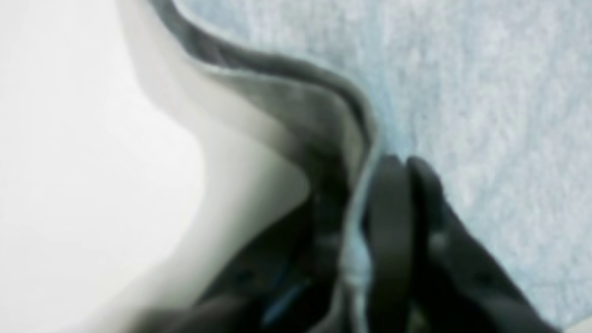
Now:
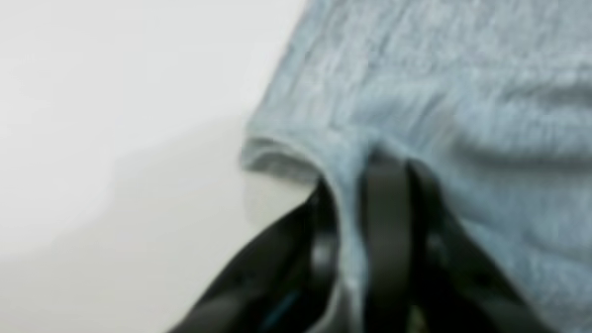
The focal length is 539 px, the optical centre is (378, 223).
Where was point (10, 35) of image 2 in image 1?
out of view
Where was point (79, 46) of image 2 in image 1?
out of view
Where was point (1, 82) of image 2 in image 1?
out of view
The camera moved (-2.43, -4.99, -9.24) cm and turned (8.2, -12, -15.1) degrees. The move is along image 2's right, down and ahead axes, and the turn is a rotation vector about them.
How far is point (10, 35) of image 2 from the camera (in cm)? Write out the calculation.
In image 1: out of view, so can't triangulate
Depth by eye ≈ 12.7 cm
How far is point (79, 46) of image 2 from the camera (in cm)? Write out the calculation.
In image 1: out of view, so can't triangulate
Depth by eye ≈ 13.2 cm
